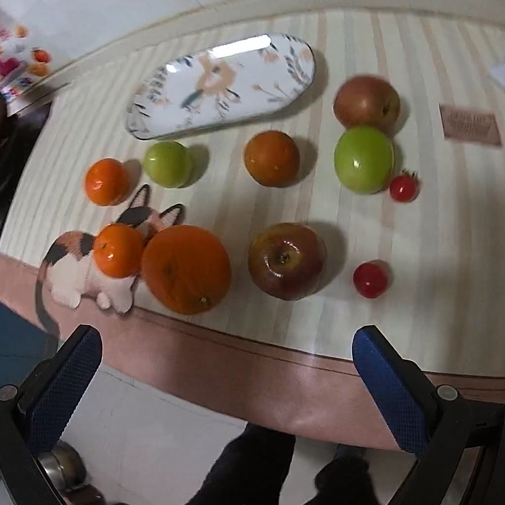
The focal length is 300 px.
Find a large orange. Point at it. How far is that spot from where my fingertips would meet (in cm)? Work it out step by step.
Where the fingertips would meet: at (229, 325), depth ≈ 12.9 cm
Large orange: at (186, 267), depth ≈ 24.6 cm
Ahead = object depth - fingertip depth = 24.6 - 12.9 = 11.7 cm
Right of the fingertips ≈ -3.4 cm
Down from the fingertips ≈ -1.5 cm
Distance = √(ahead² + right² + down²) = √(11.7² + (-3.4)² + (-1.5)²) = 12.3 cm
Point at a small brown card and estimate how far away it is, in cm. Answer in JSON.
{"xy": [472, 126], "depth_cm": 22.8}
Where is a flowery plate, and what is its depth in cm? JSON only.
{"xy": [252, 77], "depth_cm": 35.6}
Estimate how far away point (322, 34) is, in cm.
34.5
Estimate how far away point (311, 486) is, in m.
0.784
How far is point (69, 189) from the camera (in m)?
0.453
